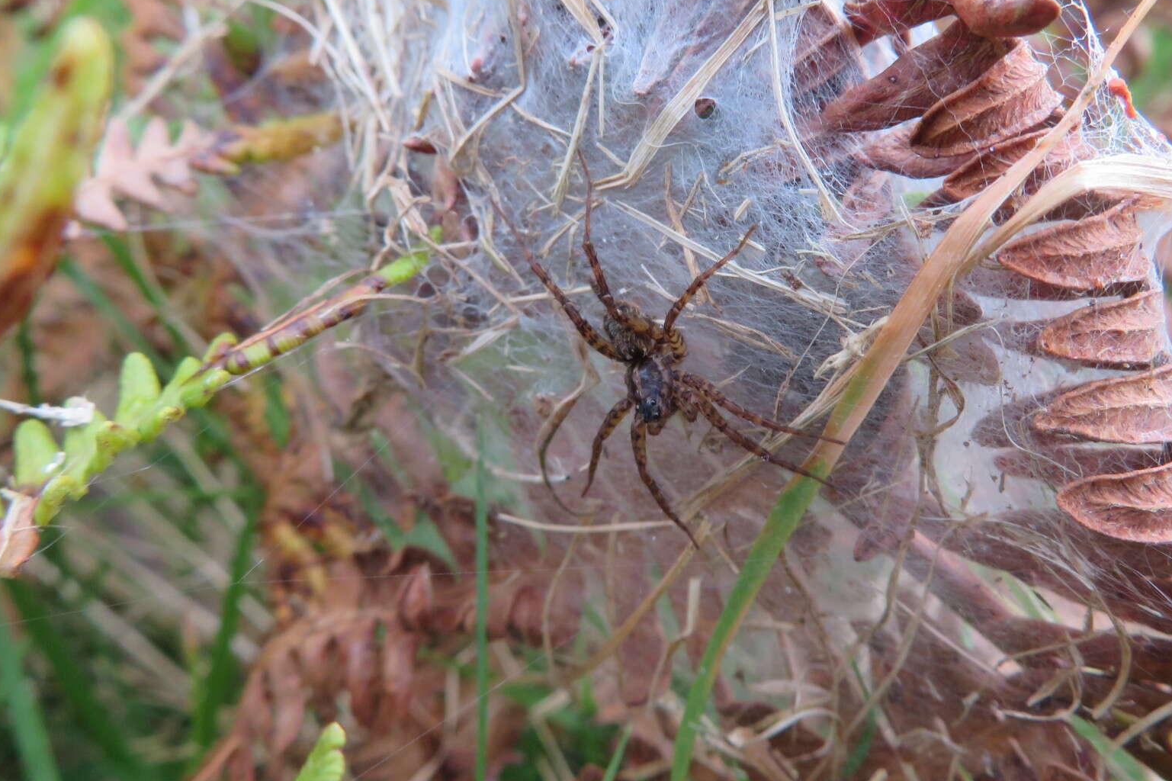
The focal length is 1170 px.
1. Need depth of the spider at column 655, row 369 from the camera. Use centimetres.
It's roughly 10.0 centimetres from the lens.
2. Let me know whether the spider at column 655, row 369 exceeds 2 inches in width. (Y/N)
N
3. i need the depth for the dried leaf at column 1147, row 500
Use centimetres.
7.8 centimetres.
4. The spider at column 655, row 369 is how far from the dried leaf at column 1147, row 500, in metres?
That's roughly 0.040 metres.
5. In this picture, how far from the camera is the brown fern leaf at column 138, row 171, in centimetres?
11.2 centimetres or so.
